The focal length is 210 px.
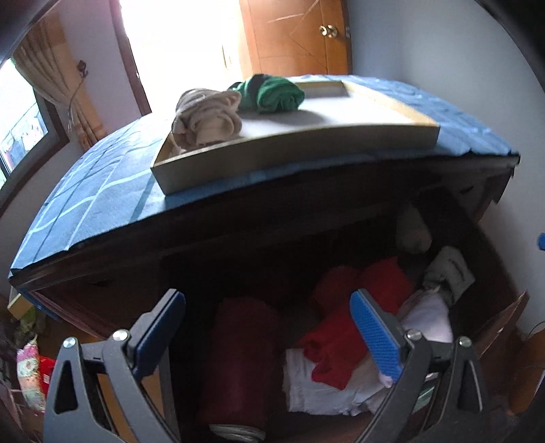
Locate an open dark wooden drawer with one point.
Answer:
(491, 283)

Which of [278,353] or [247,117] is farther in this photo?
[247,117]

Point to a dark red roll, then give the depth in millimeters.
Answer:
[238, 357], 165 millimeters

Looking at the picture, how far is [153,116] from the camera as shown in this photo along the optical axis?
1.545ft

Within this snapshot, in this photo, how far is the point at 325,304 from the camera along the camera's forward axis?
21.5cm

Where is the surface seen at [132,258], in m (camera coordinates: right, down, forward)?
(-0.136, 0.026, 0.175)

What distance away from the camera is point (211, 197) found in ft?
0.502

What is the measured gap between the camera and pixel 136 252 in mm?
171

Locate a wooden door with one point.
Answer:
(300,37)

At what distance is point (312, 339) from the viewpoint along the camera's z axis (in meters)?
0.154

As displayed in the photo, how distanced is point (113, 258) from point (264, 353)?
177 mm

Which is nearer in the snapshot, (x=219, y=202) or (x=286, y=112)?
(x=219, y=202)

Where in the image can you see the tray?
(290,150)

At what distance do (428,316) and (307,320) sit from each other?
5.30 inches

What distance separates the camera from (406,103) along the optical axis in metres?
0.307

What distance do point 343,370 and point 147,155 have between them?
34.1cm

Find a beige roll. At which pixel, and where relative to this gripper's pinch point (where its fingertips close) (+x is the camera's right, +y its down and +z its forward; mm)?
(204, 119), offset (-69, -156, 62)

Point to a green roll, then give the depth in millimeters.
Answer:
[272,91], 244 millimeters

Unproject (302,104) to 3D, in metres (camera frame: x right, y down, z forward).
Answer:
(0.056, -0.210, 0.293)

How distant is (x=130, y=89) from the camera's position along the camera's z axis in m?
0.805

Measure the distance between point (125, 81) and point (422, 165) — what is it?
55.61 inches

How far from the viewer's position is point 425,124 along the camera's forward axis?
15.2cm

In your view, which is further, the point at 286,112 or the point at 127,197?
the point at 286,112
